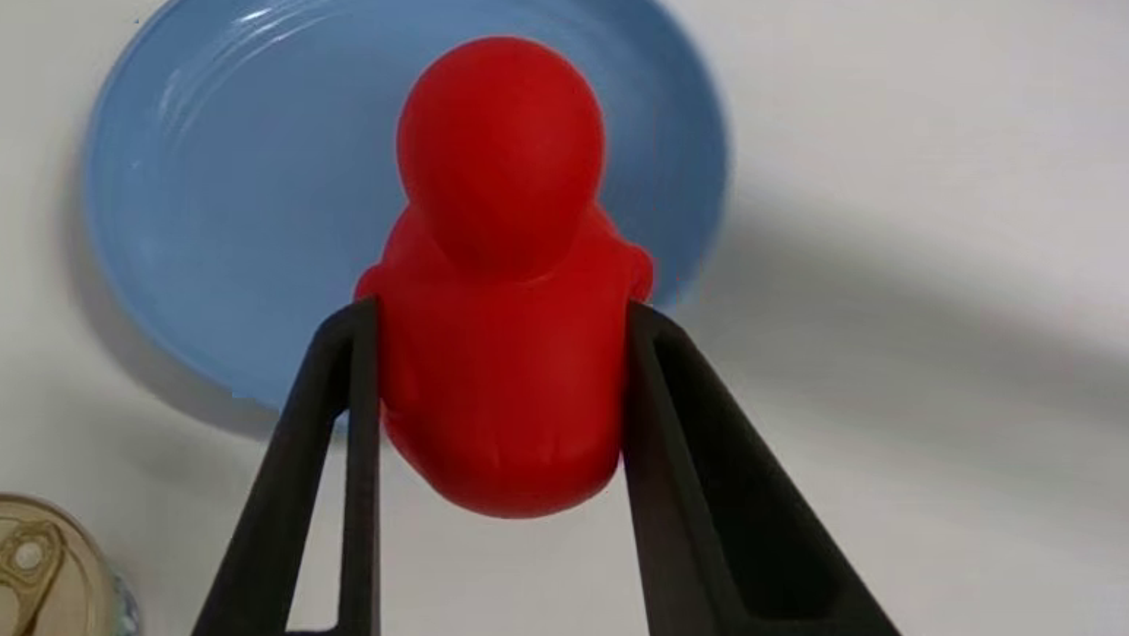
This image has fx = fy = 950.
<question>need width of the duck</question>
<answer>1.3 inches.</answer>
<question>How much length does the duck have?</question>
<answer>2.1 inches.</answer>
<question>Depth estimate for the duck, please.</question>
<answer>4.3 inches.</answer>
<question>Tell me the distance from the viewpoint to the plate.</question>
<answer>12.7 inches.</answer>
